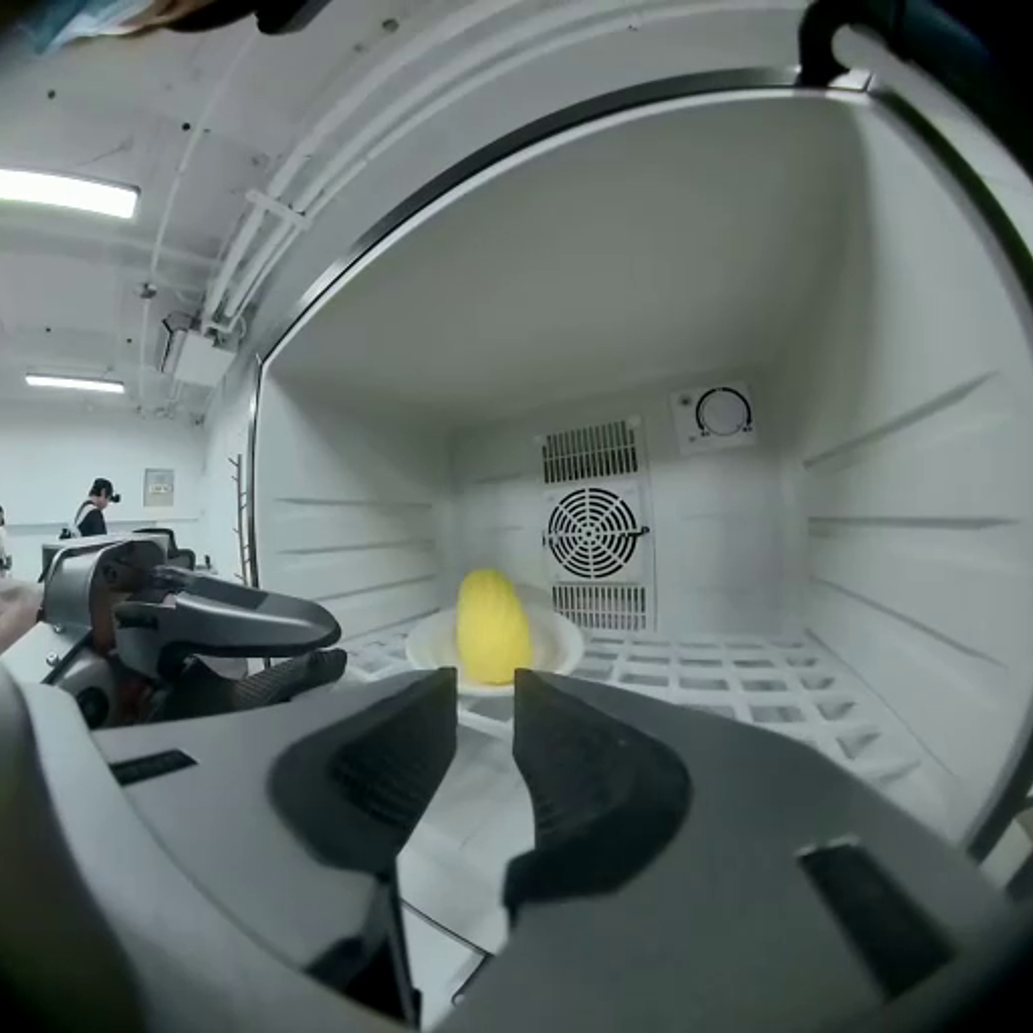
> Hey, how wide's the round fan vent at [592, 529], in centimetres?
8.2 cm
